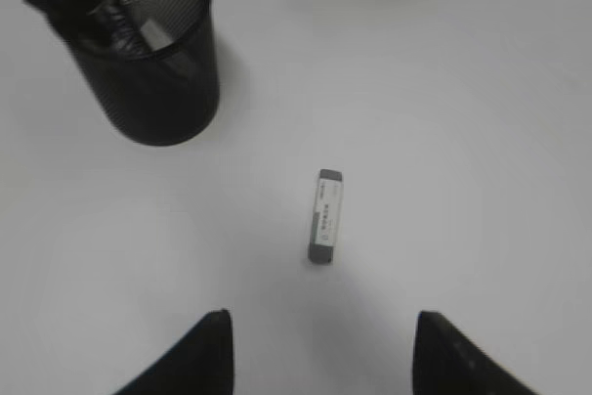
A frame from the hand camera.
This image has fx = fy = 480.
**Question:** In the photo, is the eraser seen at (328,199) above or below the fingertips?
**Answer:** above

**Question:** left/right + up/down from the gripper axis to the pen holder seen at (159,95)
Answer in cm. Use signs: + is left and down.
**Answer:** 9.0, -4.3

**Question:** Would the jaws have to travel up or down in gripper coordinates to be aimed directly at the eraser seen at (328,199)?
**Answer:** down

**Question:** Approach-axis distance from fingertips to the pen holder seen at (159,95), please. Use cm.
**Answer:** 17.7

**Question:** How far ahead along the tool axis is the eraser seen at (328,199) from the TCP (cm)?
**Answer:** 19.8

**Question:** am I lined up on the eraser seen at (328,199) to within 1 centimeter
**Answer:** nope

